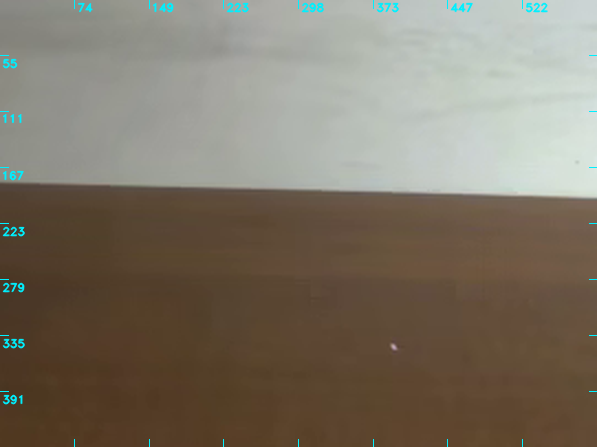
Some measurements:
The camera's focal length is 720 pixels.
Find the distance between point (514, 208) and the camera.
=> ~594mm
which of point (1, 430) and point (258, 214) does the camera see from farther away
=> point (258, 214)
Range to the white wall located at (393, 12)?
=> ~563mm
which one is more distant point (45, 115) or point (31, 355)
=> point (45, 115)
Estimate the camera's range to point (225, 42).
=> ~592mm
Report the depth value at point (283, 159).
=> ~629mm
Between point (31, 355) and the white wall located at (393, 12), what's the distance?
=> ~356mm
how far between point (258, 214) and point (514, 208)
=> ~215mm
